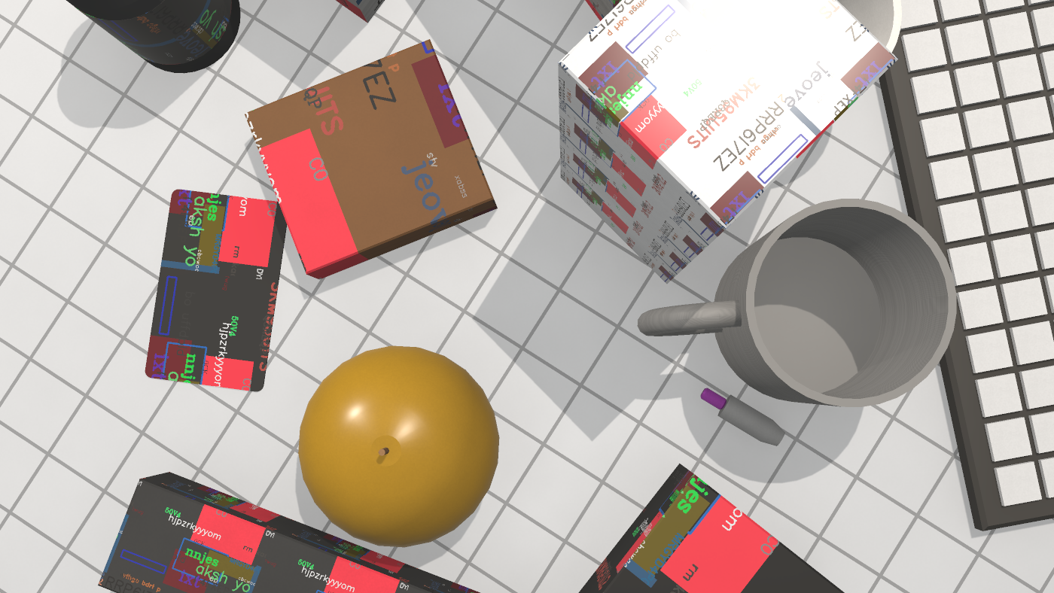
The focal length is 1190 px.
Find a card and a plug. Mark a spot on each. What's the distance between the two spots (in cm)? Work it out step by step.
Card: pixel (217, 290), depth ≈ 53.6 cm
Plug: pixel (744, 418), depth ≈ 51.5 cm
Difference across the image ≈ 24.0 cm
Depth difference = 53.6 - 51.5 = 2.1 cm
Distance = √(difference across the image² + depth difference²) = √(24.0² + 2.1²) = 24.1 cm
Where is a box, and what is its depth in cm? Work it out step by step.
Pixel: (370, 161)
Edges: (277, 198), (463, 123)
Span in the image = √((463 - 277)² + (198 - 123)²) = 201 px
True span ≈ 8.6 cm
Depth = focal length · true span / span in the image = 1190 · 8.6 / 201 = 50.9 cm
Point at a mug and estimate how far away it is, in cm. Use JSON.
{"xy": [829, 307], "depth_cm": 52.4}
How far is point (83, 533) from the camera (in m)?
0.53
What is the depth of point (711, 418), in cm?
52.6
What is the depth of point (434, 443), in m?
0.46
